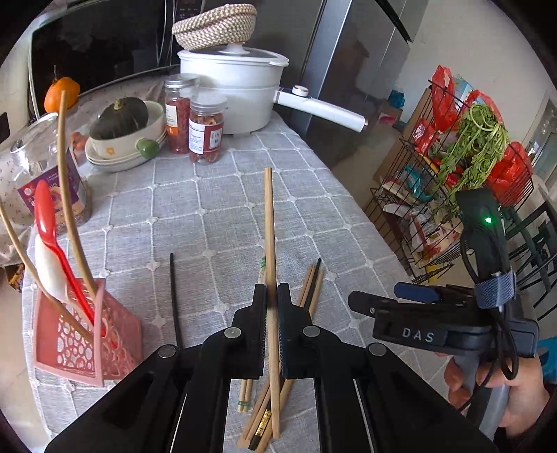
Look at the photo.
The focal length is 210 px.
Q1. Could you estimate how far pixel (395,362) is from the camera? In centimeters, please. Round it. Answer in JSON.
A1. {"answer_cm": 6}

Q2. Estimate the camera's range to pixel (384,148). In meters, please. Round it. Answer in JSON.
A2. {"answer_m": 1.47}

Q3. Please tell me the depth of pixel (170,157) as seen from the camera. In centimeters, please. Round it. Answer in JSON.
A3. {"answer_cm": 35}

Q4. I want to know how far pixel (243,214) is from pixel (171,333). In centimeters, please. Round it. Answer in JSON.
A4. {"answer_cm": 19}

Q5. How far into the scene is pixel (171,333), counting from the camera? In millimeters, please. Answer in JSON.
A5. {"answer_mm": 193}

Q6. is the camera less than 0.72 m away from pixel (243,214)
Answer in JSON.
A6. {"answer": true}

